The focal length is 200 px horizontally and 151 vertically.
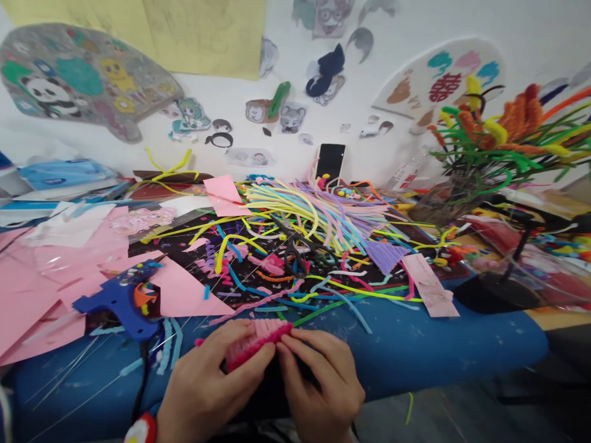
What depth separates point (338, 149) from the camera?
60.8cm

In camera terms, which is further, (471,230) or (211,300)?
(471,230)

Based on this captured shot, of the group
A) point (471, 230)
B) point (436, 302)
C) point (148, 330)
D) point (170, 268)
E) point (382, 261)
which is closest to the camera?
point (148, 330)

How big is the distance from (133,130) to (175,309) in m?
0.534

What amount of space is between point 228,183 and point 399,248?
43.0 centimetres

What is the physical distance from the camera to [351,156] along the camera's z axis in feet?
2.163

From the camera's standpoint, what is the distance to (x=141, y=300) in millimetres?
224

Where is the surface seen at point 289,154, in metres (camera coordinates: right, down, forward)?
(-0.022, -0.260, 0.590)

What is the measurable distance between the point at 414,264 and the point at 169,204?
1.686 feet

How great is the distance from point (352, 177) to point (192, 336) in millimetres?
717

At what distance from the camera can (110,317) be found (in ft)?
0.677

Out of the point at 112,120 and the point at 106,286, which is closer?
the point at 106,286

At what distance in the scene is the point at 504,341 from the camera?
32.9 centimetres

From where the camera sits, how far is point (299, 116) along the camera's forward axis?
51.1 centimetres

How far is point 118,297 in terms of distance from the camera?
0.208 metres

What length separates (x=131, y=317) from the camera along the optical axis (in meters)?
0.198

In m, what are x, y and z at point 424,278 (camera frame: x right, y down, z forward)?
(0.210, 0.125, 0.357)

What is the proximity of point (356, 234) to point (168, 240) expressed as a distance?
361mm

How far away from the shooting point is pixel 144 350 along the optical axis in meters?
0.186

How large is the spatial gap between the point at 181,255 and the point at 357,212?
383 millimetres

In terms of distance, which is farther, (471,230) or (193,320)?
(471,230)

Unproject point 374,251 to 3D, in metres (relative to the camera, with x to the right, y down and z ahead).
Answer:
(0.144, 0.076, 0.393)

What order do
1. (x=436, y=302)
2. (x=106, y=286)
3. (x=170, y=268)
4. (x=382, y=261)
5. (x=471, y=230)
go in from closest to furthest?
(x=106, y=286)
(x=170, y=268)
(x=436, y=302)
(x=382, y=261)
(x=471, y=230)
